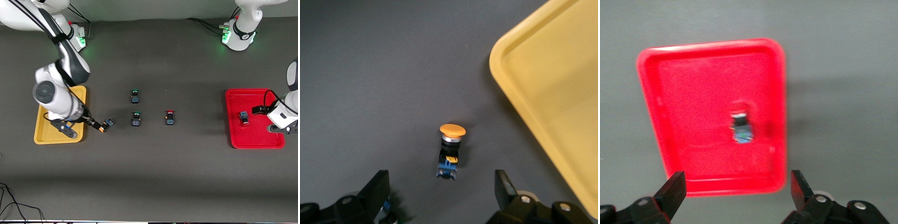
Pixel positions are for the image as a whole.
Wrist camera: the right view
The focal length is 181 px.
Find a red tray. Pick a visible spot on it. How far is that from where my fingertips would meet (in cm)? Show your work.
Where the fingertips would meet: at (739, 182), depth ≈ 16.4 cm
Red tray: at (683, 93), depth ≈ 36.5 cm
Ahead = object depth - fingertip depth = 36.5 - 16.4 = 20.1 cm
Right of the fingertips ≈ -12.4 cm
Down from the fingertips ≈ -10.3 cm
Total distance = sqrt(ahead^2 + right^2 + down^2) = sqrt(20.1^2 + (-12.4)^2 + (-10.3)^2) = 25.8 cm
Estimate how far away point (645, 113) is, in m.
0.380
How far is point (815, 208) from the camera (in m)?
0.097
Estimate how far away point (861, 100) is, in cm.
36.8
